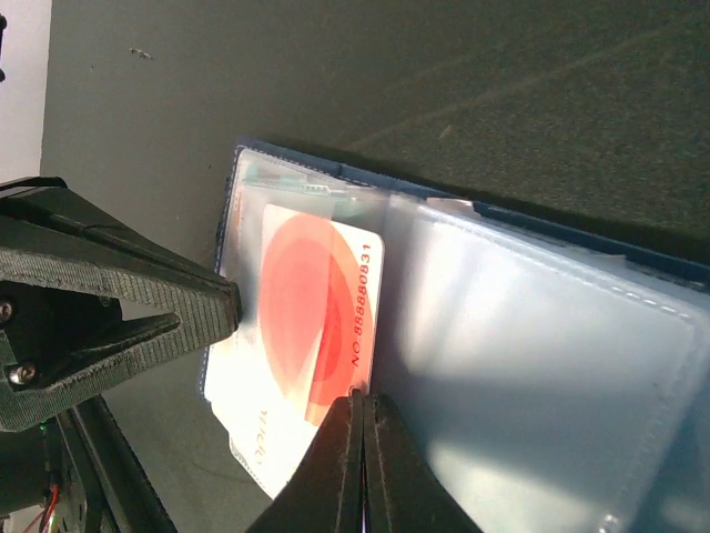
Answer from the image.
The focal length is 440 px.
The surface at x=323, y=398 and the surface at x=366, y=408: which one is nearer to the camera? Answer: The surface at x=366, y=408
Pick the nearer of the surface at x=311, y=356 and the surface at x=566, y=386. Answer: The surface at x=566, y=386
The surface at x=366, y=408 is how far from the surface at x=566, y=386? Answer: 3.8 centimetres
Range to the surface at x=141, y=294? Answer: 12.4 centimetres
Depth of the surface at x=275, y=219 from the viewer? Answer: 12.7 centimetres
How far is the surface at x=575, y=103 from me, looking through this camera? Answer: 7.8 centimetres
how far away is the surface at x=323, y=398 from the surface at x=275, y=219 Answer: 5.2 centimetres
